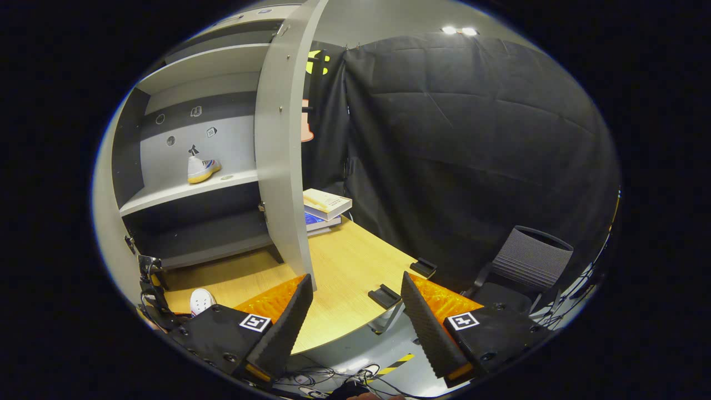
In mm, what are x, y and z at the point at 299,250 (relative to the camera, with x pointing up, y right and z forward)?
(-82, -87, 252)

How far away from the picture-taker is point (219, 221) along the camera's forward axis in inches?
19.37

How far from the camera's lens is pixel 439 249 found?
2.854 ft

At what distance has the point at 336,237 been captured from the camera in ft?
2.29

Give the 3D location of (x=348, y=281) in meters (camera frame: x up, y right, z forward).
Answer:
(-0.268, -0.022, 0.485)

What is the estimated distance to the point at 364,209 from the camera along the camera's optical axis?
43.50 inches

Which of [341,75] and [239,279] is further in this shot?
[341,75]

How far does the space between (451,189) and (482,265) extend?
519mm

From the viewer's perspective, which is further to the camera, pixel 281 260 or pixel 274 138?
pixel 281 260

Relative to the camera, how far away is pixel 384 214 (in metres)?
1.07

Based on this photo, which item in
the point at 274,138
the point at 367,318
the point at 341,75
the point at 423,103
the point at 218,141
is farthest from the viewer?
the point at 341,75

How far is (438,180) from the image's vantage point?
2.498 feet

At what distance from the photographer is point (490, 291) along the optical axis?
0.57 meters

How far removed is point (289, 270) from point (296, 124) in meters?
0.48

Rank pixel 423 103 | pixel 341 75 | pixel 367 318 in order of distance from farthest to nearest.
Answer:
1. pixel 341 75
2. pixel 423 103
3. pixel 367 318

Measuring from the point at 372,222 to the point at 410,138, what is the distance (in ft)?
2.01

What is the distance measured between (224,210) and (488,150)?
1.10 m

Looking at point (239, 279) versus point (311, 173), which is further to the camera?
point (311, 173)

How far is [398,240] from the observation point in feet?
3.44

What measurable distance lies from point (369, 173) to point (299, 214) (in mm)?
866

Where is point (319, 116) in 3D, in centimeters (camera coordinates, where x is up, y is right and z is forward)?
(59.6, -21.9, 92.9)

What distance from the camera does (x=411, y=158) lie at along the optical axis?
0.81 meters

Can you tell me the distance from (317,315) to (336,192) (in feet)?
2.86
